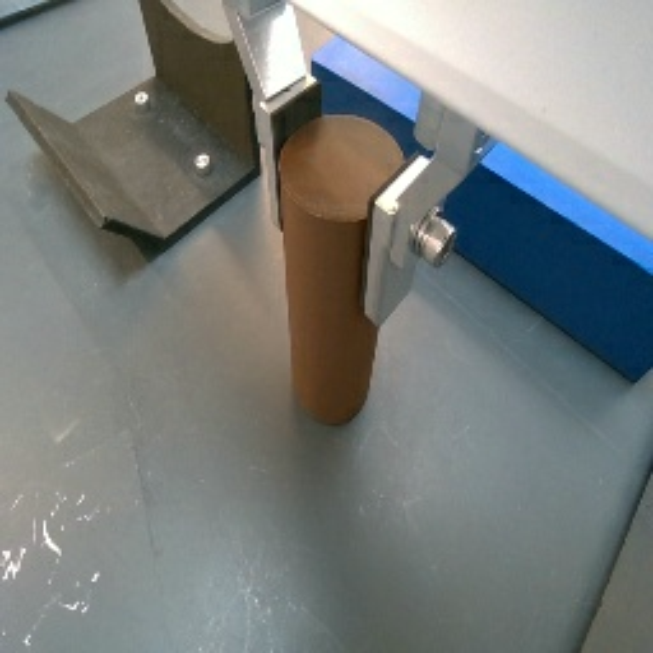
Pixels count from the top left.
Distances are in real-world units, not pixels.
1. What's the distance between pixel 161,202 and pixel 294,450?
15 centimeters
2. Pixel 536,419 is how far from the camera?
20 centimeters
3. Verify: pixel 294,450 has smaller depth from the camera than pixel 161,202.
yes
